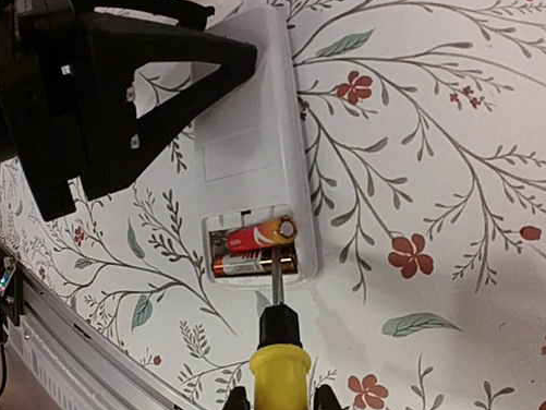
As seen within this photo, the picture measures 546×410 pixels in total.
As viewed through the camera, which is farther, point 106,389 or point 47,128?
point 106,389

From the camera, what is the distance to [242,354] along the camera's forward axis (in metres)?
0.180

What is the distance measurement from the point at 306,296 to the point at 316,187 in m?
0.048

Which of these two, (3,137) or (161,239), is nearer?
(3,137)

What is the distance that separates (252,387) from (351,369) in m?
0.057

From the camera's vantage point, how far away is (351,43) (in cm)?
15.2

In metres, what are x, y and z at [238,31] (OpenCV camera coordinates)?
(-0.017, -0.083, 0.164)

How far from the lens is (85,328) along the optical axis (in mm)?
264

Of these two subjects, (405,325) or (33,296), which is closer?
(405,325)

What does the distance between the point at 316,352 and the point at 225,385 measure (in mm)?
62

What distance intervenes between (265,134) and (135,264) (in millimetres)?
130

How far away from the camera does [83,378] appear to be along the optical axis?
27.0 cm

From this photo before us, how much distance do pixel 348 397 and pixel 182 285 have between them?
0.356 feet

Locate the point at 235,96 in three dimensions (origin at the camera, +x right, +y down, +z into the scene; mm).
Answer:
(-17, -49, 164)

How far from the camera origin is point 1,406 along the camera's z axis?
443mm

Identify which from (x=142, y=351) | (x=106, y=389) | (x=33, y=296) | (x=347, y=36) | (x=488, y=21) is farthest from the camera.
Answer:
(x=33, y=296)

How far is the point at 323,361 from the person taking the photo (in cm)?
15.6

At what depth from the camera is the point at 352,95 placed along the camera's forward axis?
0.152 meters

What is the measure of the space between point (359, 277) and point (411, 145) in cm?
5.8

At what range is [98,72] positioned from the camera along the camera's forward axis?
0.097 meters

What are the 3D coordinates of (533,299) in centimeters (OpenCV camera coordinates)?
(9.6, 3.4, 11.1)

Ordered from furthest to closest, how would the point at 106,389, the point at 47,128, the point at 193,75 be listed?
the point at 106,389
the point at 193,75
the point at 47,128

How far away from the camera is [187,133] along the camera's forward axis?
0.664ft
